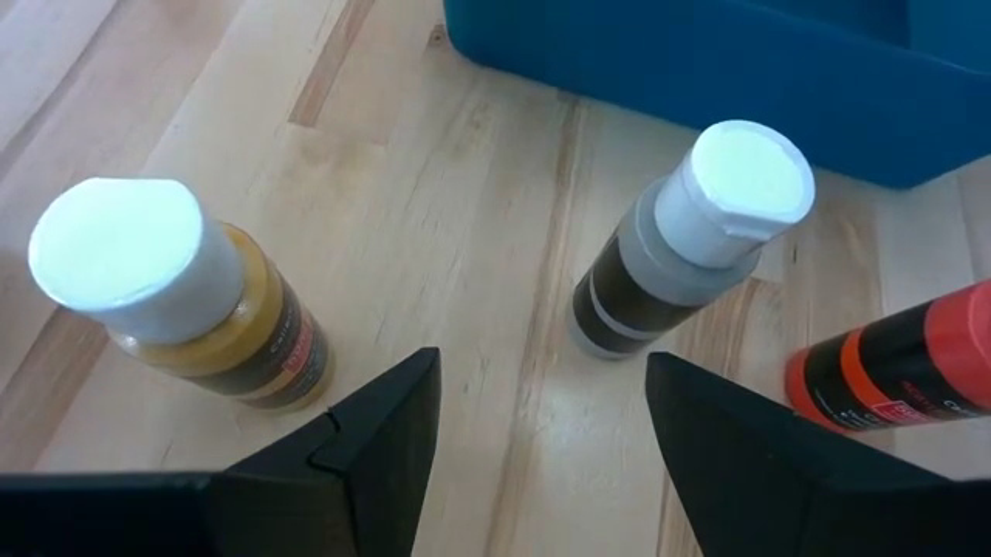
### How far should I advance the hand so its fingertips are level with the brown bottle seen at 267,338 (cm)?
0.8 centimetres.

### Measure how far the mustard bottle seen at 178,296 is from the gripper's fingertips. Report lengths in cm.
7.2 centimetres.

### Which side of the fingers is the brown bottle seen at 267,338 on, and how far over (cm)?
Left 6.4 centimetres.

